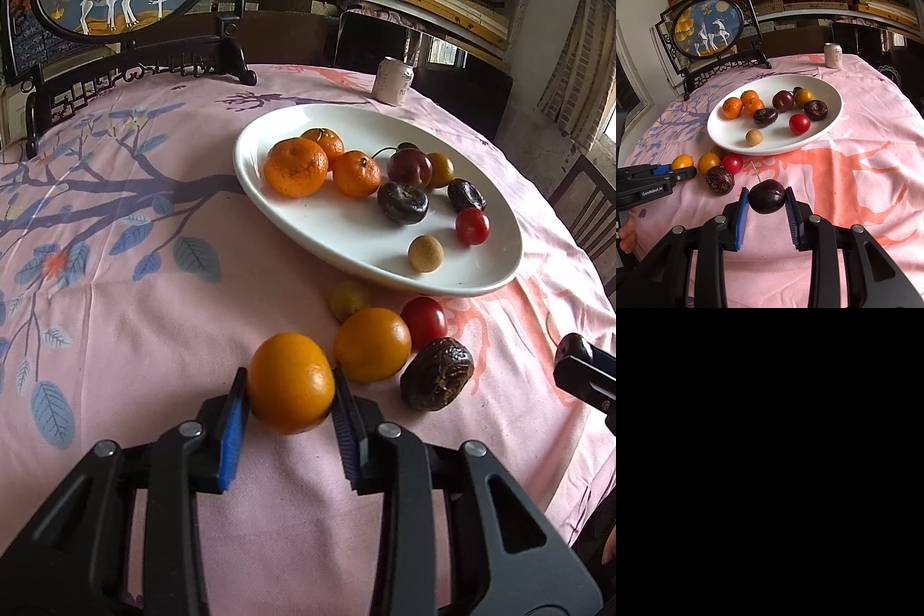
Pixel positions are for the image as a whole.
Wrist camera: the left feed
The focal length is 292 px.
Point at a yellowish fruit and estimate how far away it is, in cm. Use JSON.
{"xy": [349, 300], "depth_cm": 14.6}
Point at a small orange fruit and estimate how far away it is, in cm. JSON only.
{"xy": [289, 383], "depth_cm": 9.5}
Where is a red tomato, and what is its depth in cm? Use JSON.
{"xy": [423, 320], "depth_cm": 14.2}
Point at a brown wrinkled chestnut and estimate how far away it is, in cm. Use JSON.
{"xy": [437, 373], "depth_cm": 11.8}
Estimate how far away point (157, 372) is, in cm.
13.1
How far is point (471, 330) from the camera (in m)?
0.168
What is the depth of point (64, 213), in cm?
18.7
